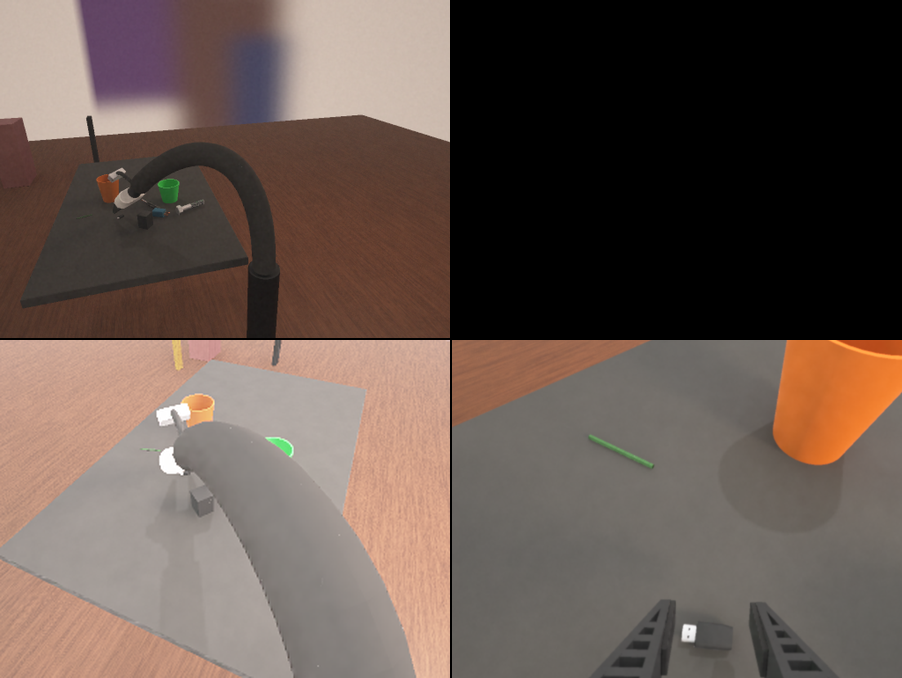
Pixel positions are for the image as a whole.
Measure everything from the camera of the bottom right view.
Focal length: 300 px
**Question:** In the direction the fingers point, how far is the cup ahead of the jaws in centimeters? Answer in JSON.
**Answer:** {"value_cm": 4.6}

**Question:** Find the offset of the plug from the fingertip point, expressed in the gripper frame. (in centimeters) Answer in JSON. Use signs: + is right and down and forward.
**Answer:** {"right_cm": -0.2, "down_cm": 2.1, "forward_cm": 1.3}

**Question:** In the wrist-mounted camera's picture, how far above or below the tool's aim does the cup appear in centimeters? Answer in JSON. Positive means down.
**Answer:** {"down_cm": -10.9}

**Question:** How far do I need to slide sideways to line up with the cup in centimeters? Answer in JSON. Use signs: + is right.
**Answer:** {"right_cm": 7.1}

